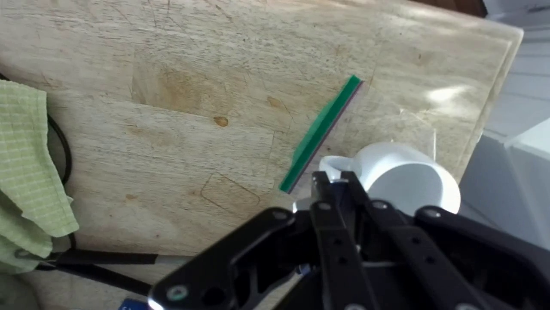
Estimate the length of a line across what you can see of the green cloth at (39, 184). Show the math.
True size ≈ 20.6 cm
Edge pixels: (39, 90), (39, 255)
Size in pixels = 255 − 90 = 165 px
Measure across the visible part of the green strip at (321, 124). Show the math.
True size ≈ 16.5 cm
Edge pixels: (280, 189), (354, 75)
Size in pixels = √((354 − 280)² + (189 − 75)²) = 136 px
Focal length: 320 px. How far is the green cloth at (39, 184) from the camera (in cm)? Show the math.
Depth = focal length × true size / size in pixels = 320 × 20.6 / 165 = 40.0 cm
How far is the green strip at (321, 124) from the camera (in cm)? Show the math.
Depth = focal length × true size / size in pixels = 320 × 16.5 / 136 = 38.8 cm
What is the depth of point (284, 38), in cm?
35.0
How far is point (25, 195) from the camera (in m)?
0.36
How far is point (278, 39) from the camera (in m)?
0.35
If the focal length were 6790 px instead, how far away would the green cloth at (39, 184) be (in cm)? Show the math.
Depth = focal length × true size / size in pixels = 6790 × 20.6 / 165 = 847.7 cm
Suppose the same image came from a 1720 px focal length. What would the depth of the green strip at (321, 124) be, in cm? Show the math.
Depth = focal length × true size / size in pixels = 1720 × 16.5 / 136 = 208.7 cm
